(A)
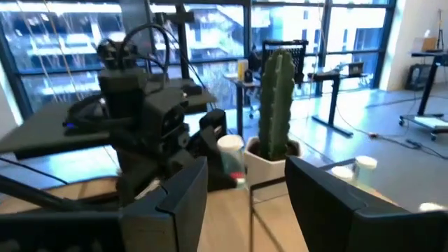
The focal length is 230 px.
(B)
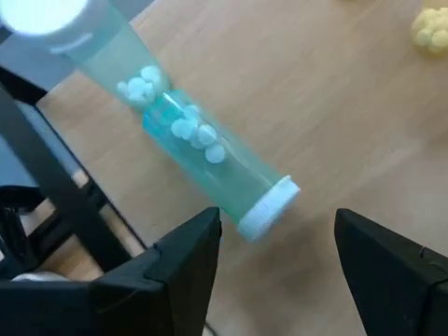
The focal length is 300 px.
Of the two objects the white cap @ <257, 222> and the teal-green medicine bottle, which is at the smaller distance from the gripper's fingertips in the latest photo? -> the white cap
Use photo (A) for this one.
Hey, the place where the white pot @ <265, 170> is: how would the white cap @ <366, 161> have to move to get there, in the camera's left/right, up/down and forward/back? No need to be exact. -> left: 120 millimetres, down: 43 millimetres, forward: 159 millimetres
